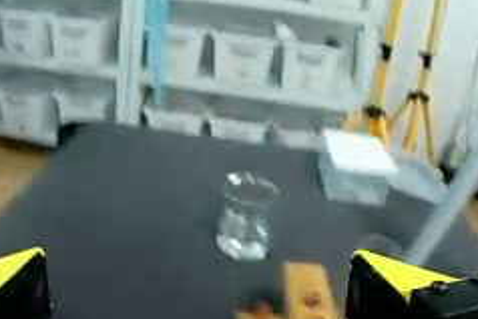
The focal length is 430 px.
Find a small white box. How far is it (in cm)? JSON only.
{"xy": [244, 59], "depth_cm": 189.3}
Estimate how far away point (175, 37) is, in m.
1.927
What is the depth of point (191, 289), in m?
0.424
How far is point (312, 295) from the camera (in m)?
0.316
